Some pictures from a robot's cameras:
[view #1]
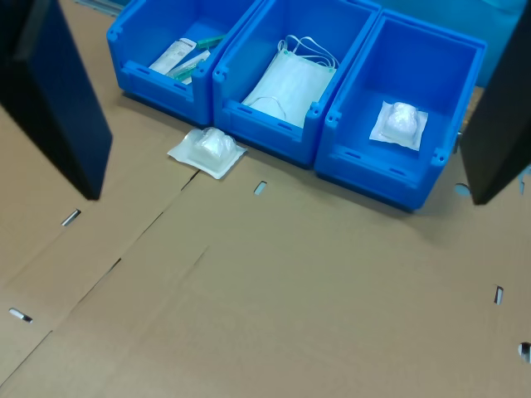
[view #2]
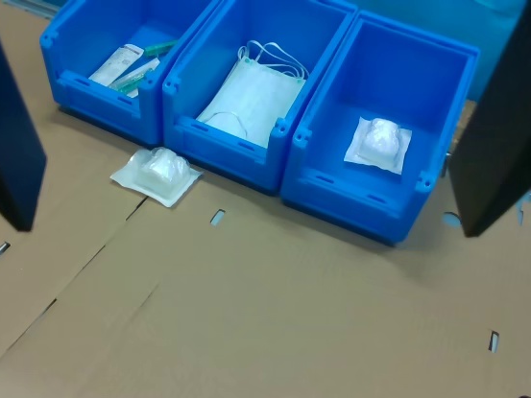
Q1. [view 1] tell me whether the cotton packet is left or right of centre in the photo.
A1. right

